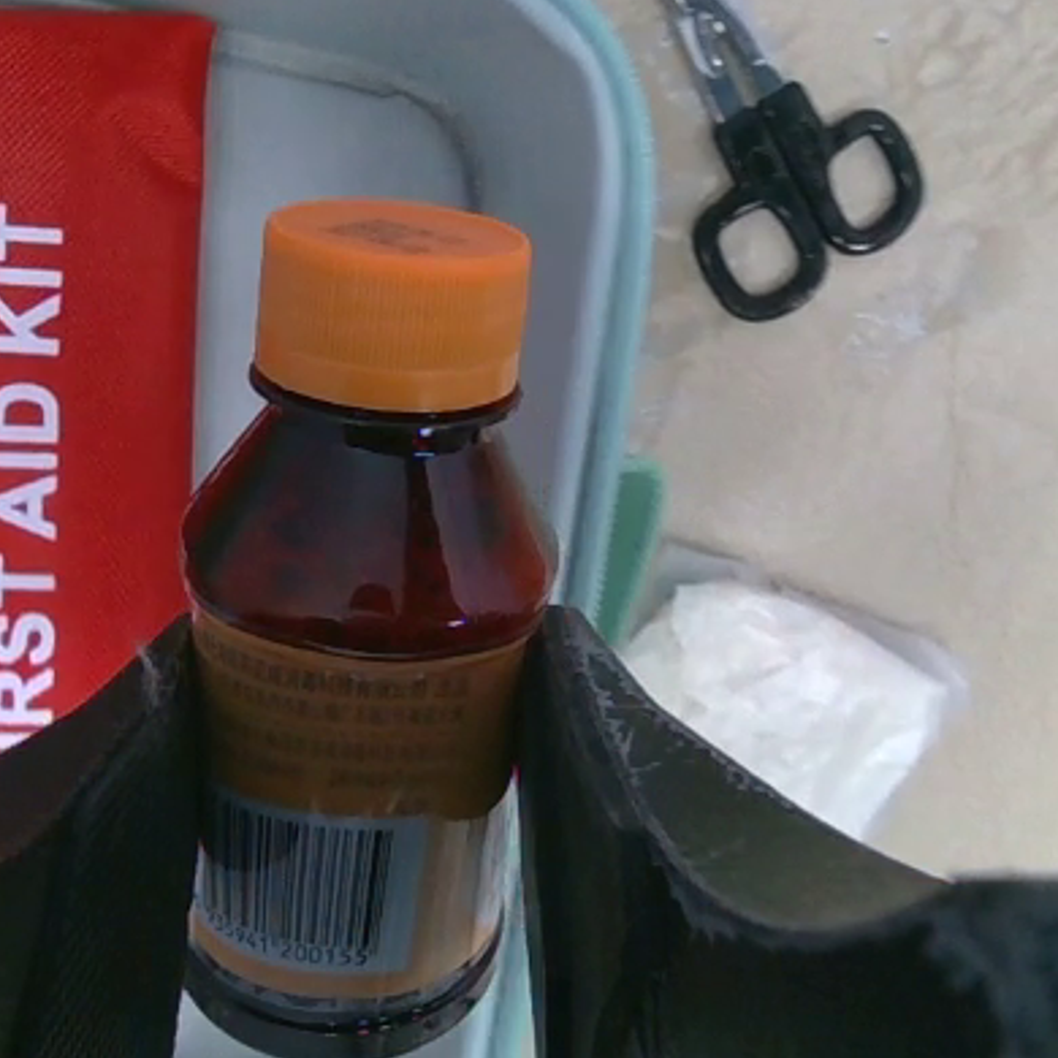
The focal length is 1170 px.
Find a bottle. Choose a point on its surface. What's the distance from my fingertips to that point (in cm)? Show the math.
Where the fingertips would meet: pixel (390, 637), depth ~ 14.8 cm
Bottle: pixel (364, 530), depth ~ 11.6 cm
Ahead = object depth - fingertip depth = 11.6 - 14.8 = -3.2 cm
Right of the fingertips ~ -0.1 cm
Down from the fingertips ~ -1.6 cm
Total distance = sqrt(ahead**2 + right**2 + down**2) = sqrt((-3.2)**2 + (-0.1)**2 + (-1.6)**2) = 3.6 cm
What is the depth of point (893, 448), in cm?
30.0
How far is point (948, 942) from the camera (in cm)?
4.1
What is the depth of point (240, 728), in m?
0.122
